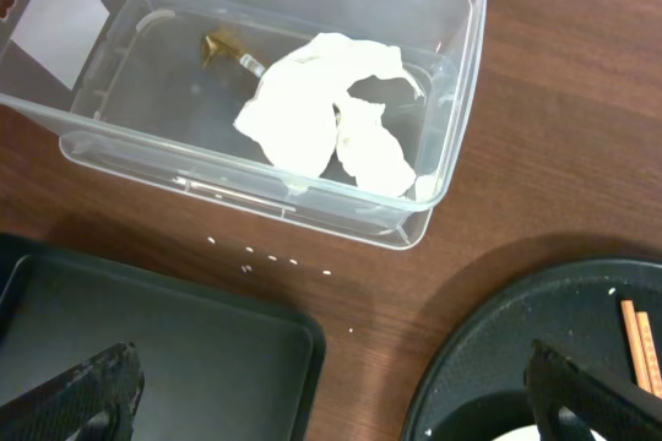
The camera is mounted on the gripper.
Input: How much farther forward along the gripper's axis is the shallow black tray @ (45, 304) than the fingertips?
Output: about 18.2 cm
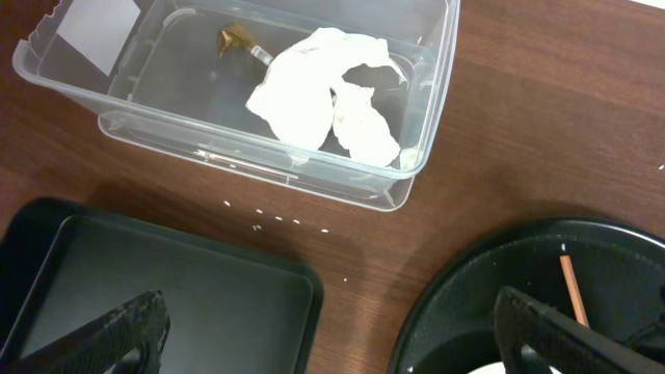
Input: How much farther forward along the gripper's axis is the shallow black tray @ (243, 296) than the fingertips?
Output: about 16.3 cm
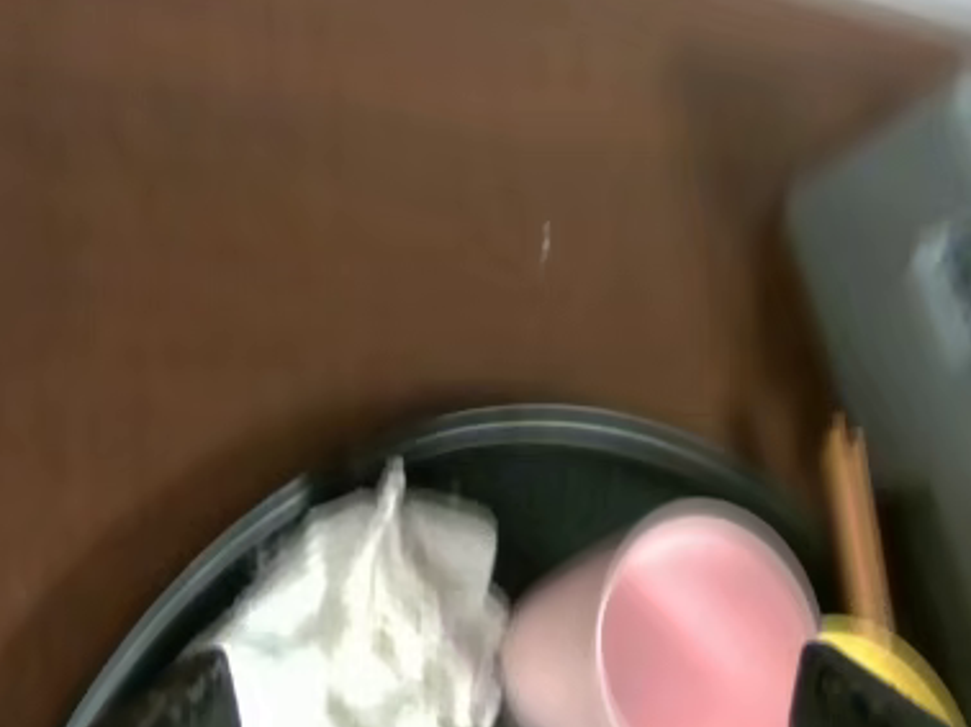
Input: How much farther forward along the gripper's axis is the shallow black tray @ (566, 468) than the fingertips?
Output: about 21.1 cm
